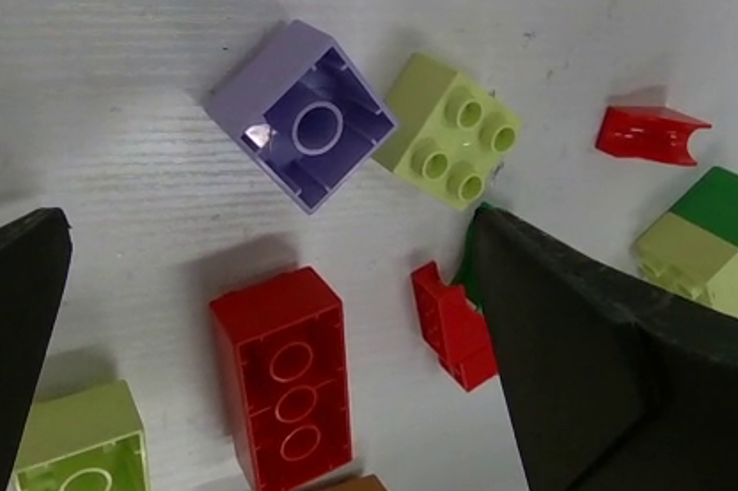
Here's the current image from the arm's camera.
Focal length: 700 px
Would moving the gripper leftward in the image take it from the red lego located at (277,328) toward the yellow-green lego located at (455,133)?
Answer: No.
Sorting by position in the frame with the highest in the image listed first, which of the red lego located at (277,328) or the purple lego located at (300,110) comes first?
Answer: The purple lego.
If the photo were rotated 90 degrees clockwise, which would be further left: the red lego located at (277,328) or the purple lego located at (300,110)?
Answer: The red lego.
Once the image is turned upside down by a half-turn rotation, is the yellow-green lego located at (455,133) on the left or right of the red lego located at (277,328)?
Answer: Left.
